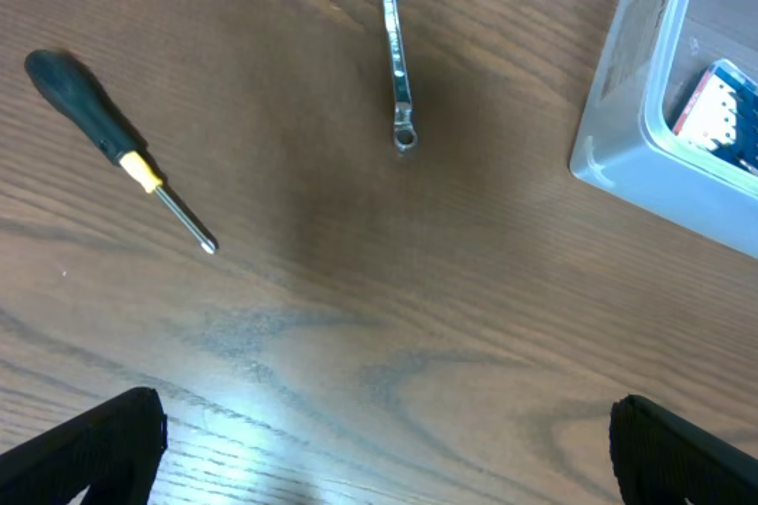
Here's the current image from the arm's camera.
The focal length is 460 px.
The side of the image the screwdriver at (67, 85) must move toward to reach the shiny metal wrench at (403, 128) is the right.
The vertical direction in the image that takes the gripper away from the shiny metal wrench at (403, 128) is down.
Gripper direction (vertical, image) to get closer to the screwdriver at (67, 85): up.
